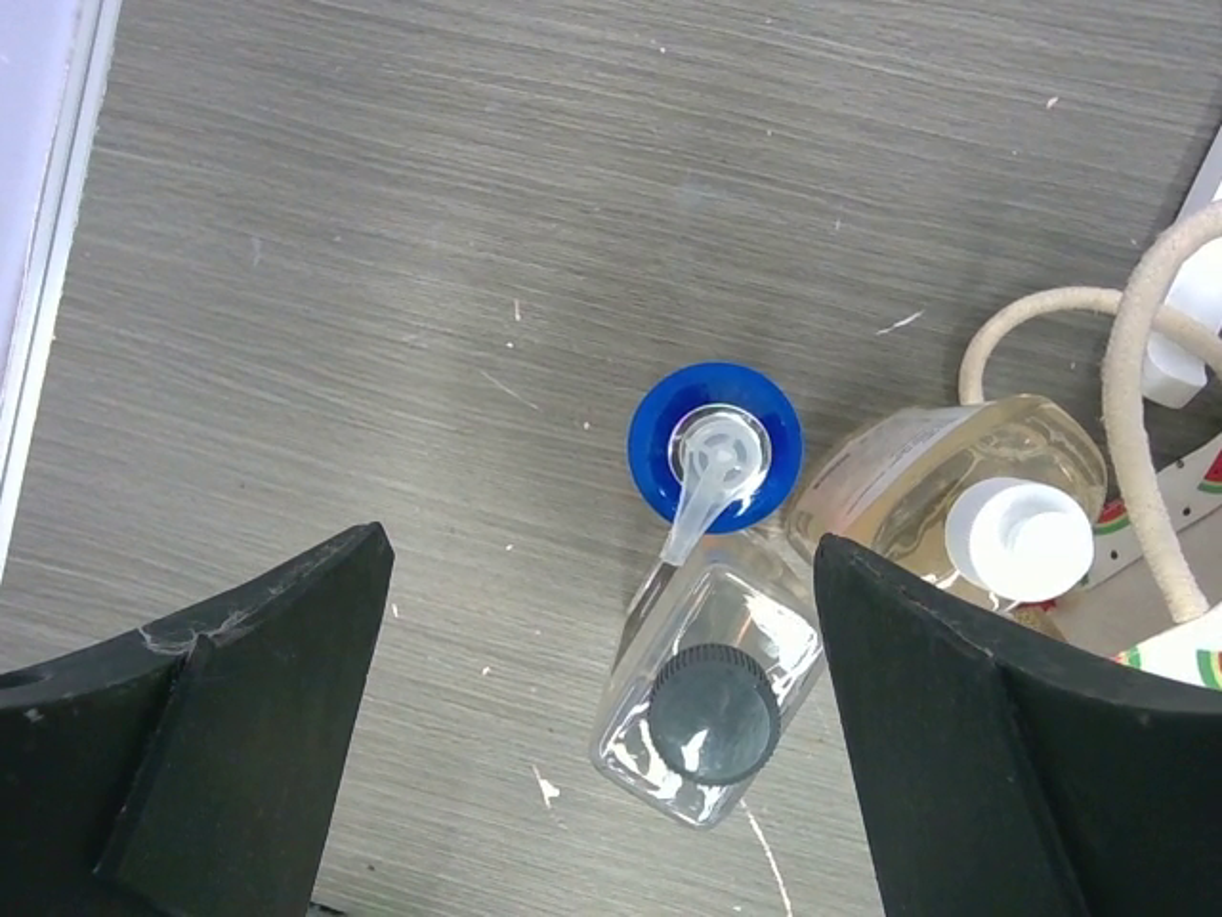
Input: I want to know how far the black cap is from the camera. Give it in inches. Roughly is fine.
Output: 8 inches.
